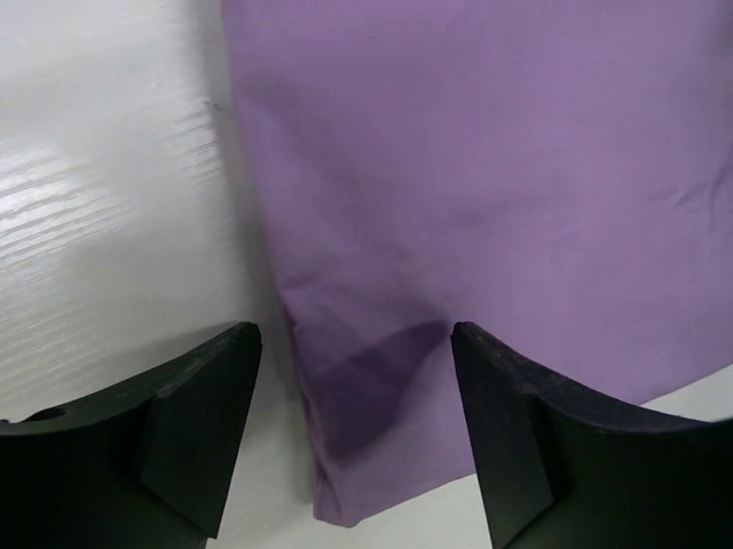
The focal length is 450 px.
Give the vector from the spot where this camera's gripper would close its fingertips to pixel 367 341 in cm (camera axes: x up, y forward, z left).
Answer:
(-0.4, 0.4, -0.5)

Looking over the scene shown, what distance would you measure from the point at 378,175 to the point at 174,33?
70 mm

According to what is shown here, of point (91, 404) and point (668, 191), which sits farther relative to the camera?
point (668, 191)

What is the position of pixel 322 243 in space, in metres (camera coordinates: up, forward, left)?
(0.012, 0.141, 0.015)

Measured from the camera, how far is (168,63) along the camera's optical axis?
0.124 m

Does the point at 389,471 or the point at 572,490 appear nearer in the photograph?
the point at 572,490

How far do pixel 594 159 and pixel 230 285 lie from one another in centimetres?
14.6

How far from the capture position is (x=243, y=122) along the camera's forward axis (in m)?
0.125

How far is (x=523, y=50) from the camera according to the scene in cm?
15.7

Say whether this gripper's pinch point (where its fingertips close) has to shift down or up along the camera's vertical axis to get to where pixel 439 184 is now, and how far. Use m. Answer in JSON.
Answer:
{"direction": "up", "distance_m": 0.049}

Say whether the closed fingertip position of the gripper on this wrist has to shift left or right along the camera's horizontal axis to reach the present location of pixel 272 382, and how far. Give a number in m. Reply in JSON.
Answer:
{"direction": "left", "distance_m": 0.028}

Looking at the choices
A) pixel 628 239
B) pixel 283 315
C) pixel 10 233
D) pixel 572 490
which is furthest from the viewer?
pixel 628 239

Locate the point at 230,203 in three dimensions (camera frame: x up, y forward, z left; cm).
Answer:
(2.4, 13.9, 4.3)

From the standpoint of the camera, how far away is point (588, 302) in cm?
18.7

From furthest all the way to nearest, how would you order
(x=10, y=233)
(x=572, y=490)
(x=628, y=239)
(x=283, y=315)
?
(x=628, y=239) > (x=283, y=315) > (x=10, y=233) > (x=572, y=490)

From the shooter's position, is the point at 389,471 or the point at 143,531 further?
the point at 389,471

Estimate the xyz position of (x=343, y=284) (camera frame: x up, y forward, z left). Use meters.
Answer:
(-0.001, 0.146, 0.009)

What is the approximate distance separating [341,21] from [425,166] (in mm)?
50

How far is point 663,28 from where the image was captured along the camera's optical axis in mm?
175

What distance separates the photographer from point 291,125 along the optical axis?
13.1 cm

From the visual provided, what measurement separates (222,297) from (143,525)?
0.076 meters

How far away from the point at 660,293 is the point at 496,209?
0.316 ft

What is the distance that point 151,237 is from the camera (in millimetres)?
132

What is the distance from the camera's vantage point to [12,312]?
0.120 metres

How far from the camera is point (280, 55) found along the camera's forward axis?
0.411 ft

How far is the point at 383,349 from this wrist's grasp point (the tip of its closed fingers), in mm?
15

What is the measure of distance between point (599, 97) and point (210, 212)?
15.0 cm
